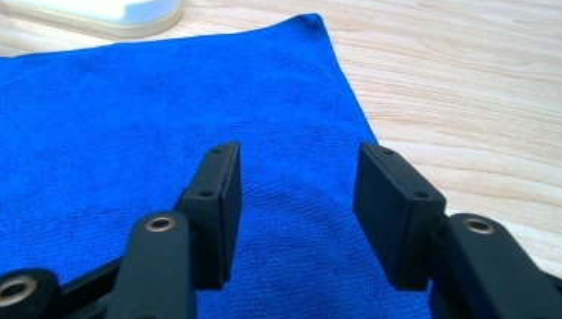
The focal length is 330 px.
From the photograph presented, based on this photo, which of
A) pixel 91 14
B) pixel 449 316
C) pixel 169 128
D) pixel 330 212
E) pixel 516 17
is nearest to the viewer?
pixel 449 316

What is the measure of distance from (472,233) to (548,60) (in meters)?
0.246

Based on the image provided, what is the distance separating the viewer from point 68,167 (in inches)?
6.65

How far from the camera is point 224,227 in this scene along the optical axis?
0.077 meters

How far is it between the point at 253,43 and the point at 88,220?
0.160 metres

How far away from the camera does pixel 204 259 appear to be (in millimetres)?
76

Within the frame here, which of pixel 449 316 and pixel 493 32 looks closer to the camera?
pixel 449 316

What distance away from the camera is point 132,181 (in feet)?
0.540

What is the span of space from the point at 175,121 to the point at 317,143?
0.082m

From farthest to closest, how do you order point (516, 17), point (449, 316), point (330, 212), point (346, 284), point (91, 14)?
point (516, 17) > point (91, 14) > point (330, 212) > point (346, 284) > point (449, 316)

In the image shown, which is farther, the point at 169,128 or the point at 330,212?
the point at 169,128

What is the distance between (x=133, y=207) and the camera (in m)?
0.156

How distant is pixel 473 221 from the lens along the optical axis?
0.070m

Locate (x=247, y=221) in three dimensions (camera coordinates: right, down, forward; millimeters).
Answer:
(-15, 28, 152)

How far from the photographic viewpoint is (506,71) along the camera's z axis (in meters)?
0.231

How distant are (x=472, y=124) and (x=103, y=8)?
0.868ft

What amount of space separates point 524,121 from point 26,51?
13.27 inches

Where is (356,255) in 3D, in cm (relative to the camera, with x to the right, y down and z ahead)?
(3.2, 4.1, 14.4)

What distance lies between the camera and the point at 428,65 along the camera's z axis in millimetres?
234

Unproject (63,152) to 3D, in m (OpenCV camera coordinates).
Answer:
(-0.117, -0.004, 0.175)

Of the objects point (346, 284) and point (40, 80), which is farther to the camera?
point (40, 80)

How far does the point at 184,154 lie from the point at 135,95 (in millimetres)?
60

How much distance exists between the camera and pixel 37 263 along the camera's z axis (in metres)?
0.138
